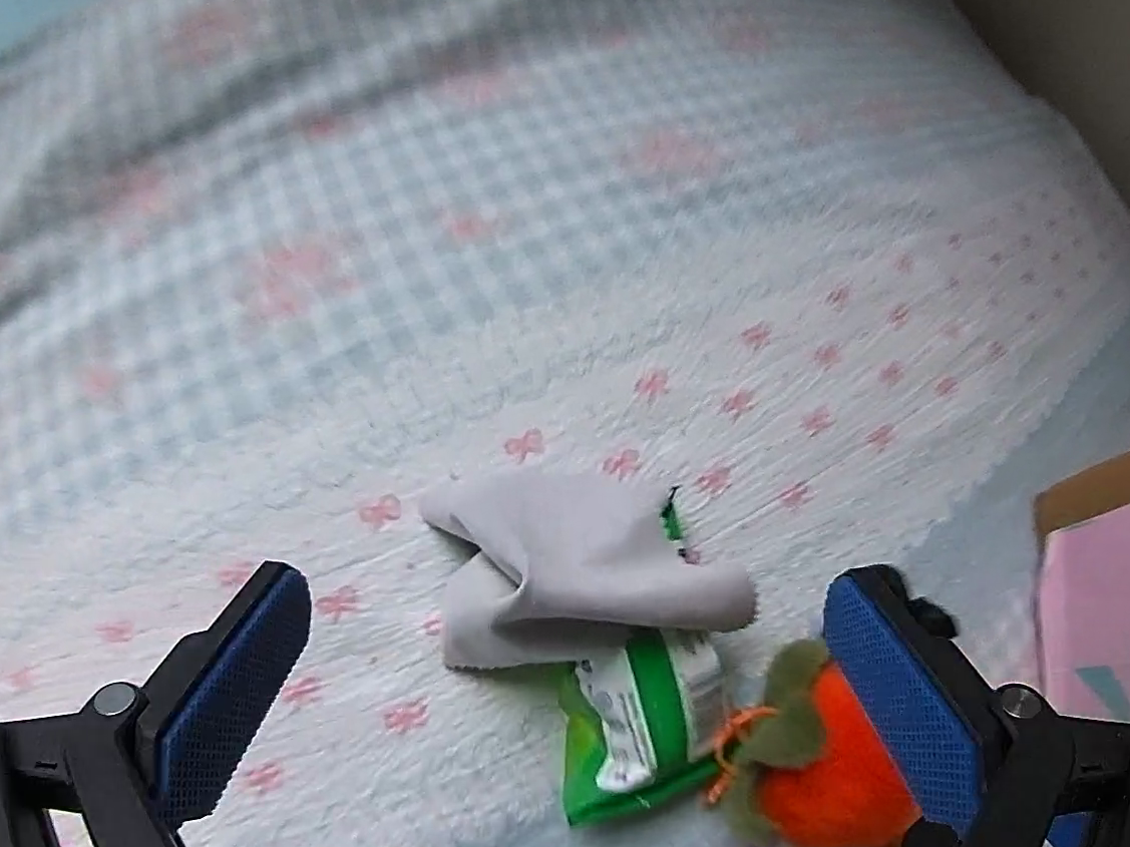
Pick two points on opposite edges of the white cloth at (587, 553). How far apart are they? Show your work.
True span ≈ 5.7 cm
Edge pixels: (575, 475), (603, 652)
Span in the image = √((603 − 575)² + (652 − 475)²) = 179 px
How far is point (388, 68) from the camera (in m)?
0.286
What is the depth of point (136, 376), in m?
0.211
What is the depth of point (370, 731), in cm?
18.2
